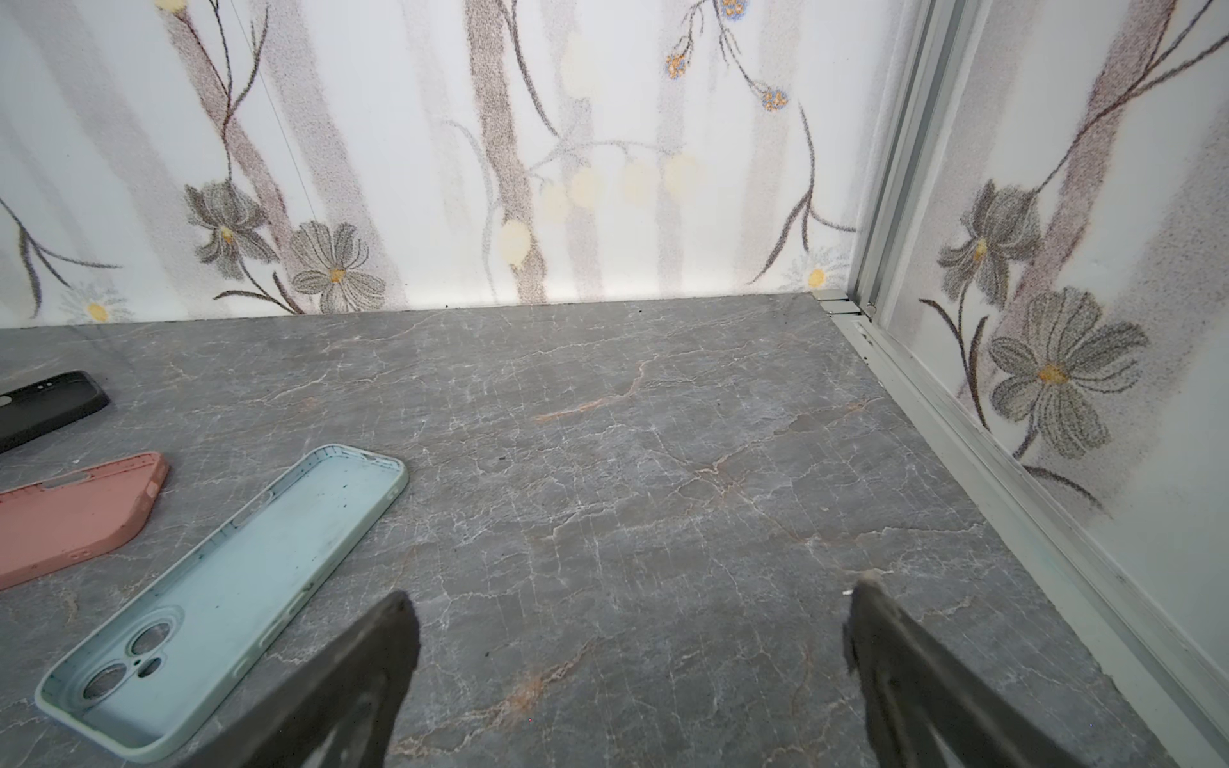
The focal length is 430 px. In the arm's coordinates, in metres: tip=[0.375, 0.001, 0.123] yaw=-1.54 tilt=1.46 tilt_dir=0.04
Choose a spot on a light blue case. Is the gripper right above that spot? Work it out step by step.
Light blue case: pixel (219, 606)
Going straight down, the gripper lands: below the image
Offset right in the image: about -0.210 m
Offset up in the image: about 0.071 m
Image right, in the arm's axes = (cos(yaw), sin(yaw)) = (cos(-1.54), sin(-1.54)) = (0.031, -1.000)
Image up, in the arm's axes = (-sin(yaw), cos(yaw)) = (1.000, 0.031)
Move = offset right * image right + offset up * image up = -0.210 * (0.031, -1.000) + 0.071 * (1.000, 0.031) = (0.064, 0.212) m
Goal = tip + move = (0.375, 0.001) + (0.064, 0.212) = (0.439, 0.213) m
Length of the move = sqrt(0.064^2 + 0.212^2) = 0.221 m
Lined up (within 0.02 m)? 0.221 >= 0.02, so no
